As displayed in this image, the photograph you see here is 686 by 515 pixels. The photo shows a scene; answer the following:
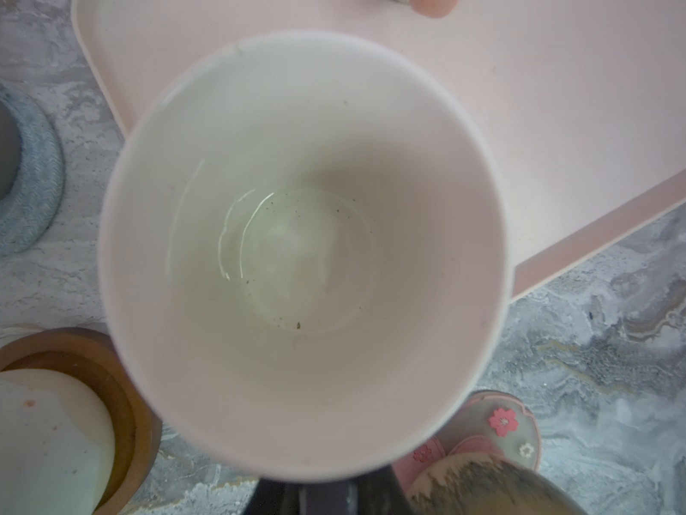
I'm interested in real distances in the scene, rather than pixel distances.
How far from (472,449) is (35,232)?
29.1cm

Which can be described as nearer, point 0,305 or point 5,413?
point 5,413

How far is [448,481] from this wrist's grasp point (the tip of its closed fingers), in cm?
9.1

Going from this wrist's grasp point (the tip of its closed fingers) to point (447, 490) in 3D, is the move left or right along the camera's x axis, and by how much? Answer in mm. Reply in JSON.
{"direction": "right", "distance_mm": 54}

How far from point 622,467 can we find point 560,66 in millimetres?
245

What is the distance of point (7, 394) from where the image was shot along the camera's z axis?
0.389 feet

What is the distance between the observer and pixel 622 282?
0.199 metres

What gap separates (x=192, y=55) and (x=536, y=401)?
11.58 inches

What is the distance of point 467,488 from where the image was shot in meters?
0.137

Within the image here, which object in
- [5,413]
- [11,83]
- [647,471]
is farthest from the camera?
[647,471]

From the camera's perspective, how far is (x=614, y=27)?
0.634 ft

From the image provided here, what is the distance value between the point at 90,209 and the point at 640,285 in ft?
1.155

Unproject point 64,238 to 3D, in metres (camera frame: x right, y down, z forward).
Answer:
(-0.168, -0.011, 0.165)

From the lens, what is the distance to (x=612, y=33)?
0.634 feet

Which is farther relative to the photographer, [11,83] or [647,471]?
[647,471]

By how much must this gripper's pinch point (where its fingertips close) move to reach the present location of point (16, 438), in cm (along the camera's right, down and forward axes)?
(-12.2, 1.7, 1.3)

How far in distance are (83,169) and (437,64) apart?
8.88 inches

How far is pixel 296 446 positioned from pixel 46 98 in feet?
0.771

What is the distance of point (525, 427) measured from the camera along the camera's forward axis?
192mm

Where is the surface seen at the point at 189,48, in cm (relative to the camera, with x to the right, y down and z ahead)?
(-9.2, -11.7, 16.7)

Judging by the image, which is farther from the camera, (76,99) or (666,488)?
(666,488)

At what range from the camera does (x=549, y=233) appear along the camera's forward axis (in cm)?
19.1

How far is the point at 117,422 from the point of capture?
0.160 meters

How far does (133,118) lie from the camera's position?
16.2 centimetres

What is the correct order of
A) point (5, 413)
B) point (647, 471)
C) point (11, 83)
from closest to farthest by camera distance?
1. point (5, 413)
2. point (11, 83)
3. point (647, 471)

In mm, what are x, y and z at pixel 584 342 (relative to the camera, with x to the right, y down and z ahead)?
(156, 51, 197)

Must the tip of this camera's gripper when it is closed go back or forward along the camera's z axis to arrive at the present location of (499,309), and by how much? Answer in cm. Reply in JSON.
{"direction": "back", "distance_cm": 3.4}
